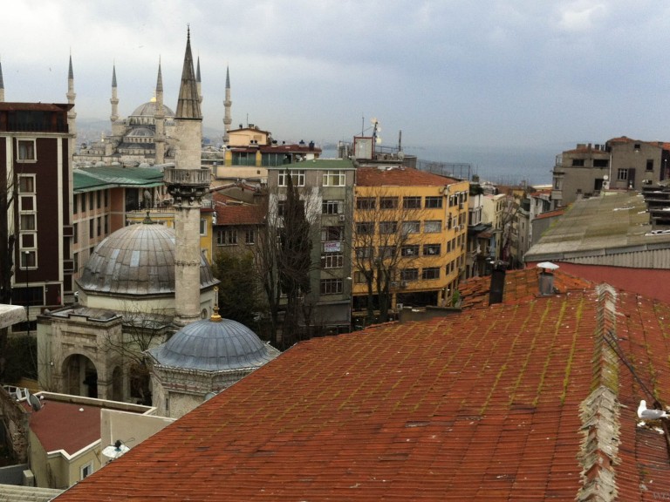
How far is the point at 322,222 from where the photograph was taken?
4168 centimetres

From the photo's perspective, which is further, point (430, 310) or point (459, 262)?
point (459, 262)

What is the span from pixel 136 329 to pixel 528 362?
71.2 feet

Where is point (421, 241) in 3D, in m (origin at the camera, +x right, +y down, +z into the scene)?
(4.58, -0.48, 42.61)

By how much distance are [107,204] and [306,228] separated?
53.0ft

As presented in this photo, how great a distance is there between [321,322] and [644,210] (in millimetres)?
20615

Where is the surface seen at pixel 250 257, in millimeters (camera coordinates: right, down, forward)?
(-4207, 327, 39771)

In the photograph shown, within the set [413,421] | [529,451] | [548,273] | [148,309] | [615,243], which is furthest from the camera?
[148,309]

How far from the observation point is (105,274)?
2873cm

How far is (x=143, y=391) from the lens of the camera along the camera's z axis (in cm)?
2732

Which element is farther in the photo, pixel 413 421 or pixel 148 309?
pixel 148 309

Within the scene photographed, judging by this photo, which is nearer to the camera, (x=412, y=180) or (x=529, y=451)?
(x=529, y=451)

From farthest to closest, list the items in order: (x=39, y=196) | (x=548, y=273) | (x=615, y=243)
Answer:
1. (x=39, y=196)
2. (x=615, y=243)
3. (x=548, y=273)

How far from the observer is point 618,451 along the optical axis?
5.21 m

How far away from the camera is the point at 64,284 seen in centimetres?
4227

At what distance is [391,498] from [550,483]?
99 cm

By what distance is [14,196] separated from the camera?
117 feet

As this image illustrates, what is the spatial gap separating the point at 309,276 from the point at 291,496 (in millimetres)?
34739

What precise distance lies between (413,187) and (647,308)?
105 feet

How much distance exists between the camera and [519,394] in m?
6.68

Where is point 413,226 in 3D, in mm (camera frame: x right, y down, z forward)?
(4105, -1311, 42430)

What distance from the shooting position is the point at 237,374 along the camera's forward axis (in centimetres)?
1793

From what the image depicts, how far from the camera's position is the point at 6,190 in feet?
113
